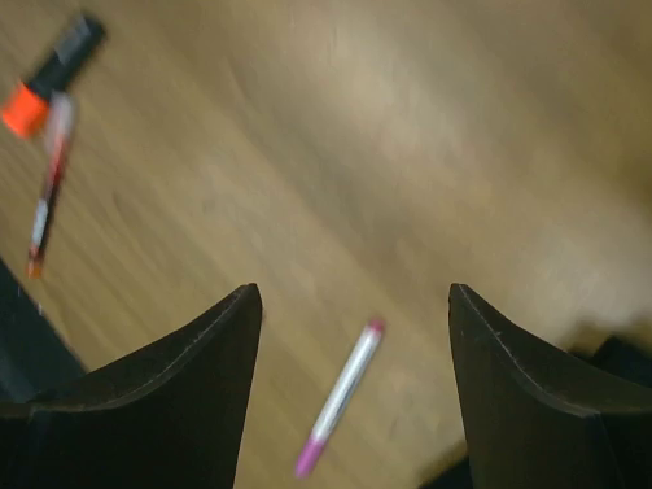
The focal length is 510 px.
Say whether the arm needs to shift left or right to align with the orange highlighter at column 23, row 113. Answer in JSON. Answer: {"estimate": "left"}
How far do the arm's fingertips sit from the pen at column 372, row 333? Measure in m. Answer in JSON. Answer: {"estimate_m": 0.209}
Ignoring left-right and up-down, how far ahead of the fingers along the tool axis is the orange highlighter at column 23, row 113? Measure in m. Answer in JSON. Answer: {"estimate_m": 0.236}
